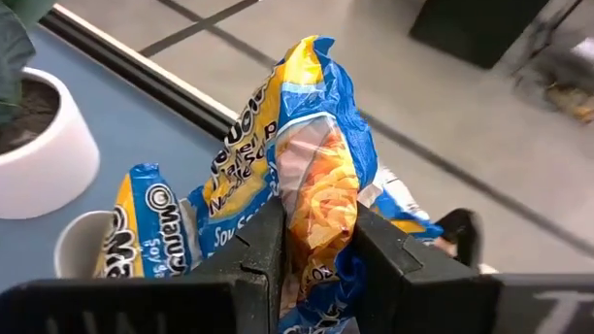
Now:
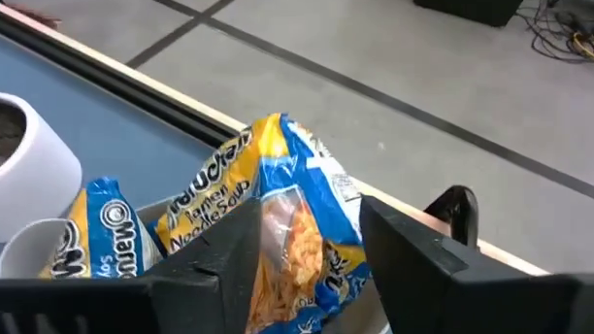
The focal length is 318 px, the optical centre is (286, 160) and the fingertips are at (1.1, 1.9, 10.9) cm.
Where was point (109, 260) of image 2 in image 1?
[157, 243]
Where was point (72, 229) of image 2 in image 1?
[120, 214]
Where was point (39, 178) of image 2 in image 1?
[64, 158]
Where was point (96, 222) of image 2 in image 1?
[142, 206]
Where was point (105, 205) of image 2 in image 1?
[149, 189]
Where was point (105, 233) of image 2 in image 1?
[151, 216]
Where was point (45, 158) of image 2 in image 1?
[72, 139]
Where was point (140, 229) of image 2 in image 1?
[182, 213]
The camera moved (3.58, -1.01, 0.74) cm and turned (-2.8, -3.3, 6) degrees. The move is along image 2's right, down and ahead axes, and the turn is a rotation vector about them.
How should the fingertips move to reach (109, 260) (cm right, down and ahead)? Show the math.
Match in image 1: (157, 243)
Lens distortion: small
Corrected for the turn = (157, 243) rotated by (2.8, 3.3, -6) degrees = (187, 237)
Disparity in x = 187 - 109 = 78 px
Pixels from centre = 187 - 286 = -99 px
Depth = (focal length * move right - pixels from centre * move ahead) / disparity = (318 * 3.58 - (-99) * 0.74) / 78 = (1138.44 - (-73.26)) / 78 = 1211.7 / 78 = 15.5 cm
Right of the camera: about -8.8 cm
Down from the camera: about 4.9 cm
Offset = (right, down, depth) - fingertips = (-8.8, 4.9, 15.5) - (1.1, 1.9, 10.9) = (-9.9, 3.0, 4.6) cm
Between the fingers? no
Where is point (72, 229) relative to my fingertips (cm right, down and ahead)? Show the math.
Match in image 1: (120, 214)
Lens distortion: small
Corrected for the turn = (120, 214) rotated by (2.8, 3.3, -6) degrees = (149, 212)
Disparity in x = 149 - 72 = 77 px
Pixels from centre = 149 - 286 = -137 px
Depth = (focal length * move right - pixels from centre * move ahead) / disparity = (318 * 3.58 - (-137) * 0.74) / 77 = (1138.44 - (-101.38)) / 77 = 1239.82 / 77 = 16.1 cm
Right of the camera: about -11.0 cm
Down from the camera: about 3.5 cm
Offset = (right, down, depth) - fingertips = (-11.0, 3.5, 16.1) - (1.1, 1.9, 10.9) = (-12.1, 1.6, 5.2) cm
Between the fingers? no
